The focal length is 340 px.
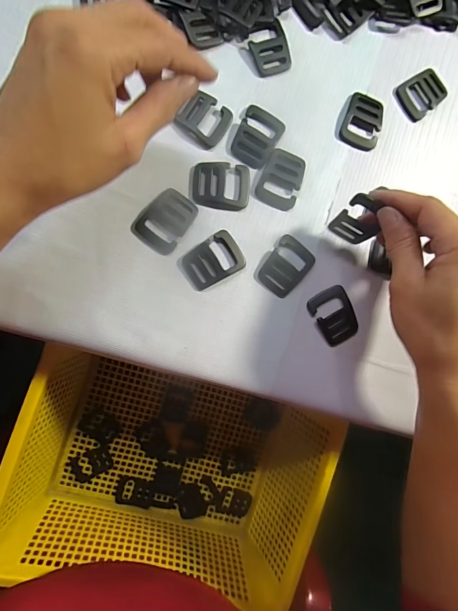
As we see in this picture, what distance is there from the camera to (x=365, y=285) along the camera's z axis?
279 millimetres

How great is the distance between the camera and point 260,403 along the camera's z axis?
439 mm

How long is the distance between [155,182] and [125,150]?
0.256 feet

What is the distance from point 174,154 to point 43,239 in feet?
0.365

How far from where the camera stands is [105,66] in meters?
0.148

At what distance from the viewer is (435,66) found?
0.951ft

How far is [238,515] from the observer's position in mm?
435

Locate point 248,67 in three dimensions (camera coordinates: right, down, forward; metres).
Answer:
(0.015, -0.185, 0.263)

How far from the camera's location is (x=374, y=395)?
0.964ft

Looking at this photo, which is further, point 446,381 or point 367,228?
point 367,228

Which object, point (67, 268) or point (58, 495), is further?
point (58, 495)

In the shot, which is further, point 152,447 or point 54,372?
point 152,447

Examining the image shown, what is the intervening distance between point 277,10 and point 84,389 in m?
0.409

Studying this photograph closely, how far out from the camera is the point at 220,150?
25.8 cm

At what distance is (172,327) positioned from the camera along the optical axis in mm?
257

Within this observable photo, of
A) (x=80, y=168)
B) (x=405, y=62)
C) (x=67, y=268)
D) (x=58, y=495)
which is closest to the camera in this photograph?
(x=80, y=168)

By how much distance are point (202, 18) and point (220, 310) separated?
21.7cm

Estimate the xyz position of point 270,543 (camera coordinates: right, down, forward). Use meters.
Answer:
(0.048, 0.275, 0.393)

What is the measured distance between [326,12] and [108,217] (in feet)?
0.779

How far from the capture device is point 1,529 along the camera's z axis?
317mm

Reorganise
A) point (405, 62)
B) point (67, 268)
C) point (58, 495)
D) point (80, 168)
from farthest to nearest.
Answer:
point (58, 495) > point (405, 62) > point (67, 268) > point (80, 168)

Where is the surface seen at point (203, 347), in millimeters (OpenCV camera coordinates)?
(-19, 32, 259)

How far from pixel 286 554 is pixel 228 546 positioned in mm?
80
